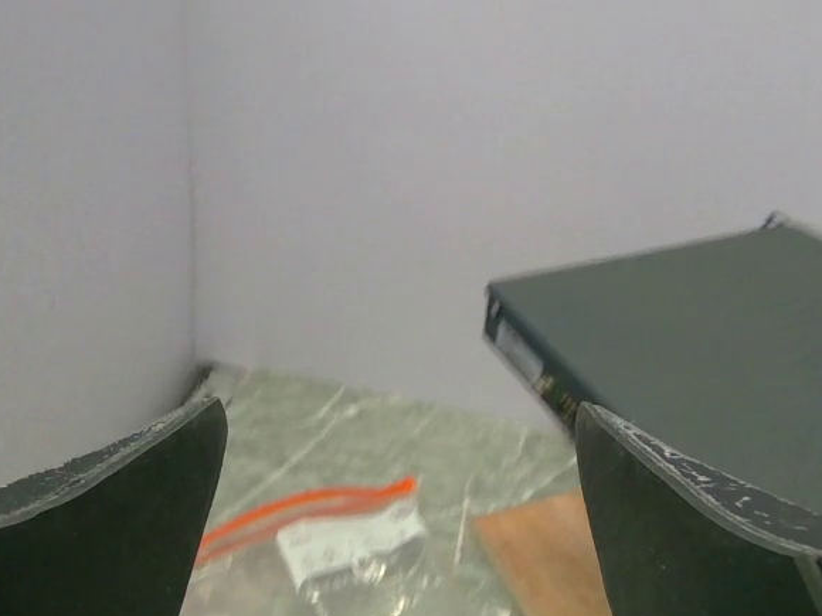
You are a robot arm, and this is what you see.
| the bag at (321, 552) horizontal offset from tool tip | Left 87 mm. |
| sensor-to-bag at (321, 552) distance | 547 mm. |
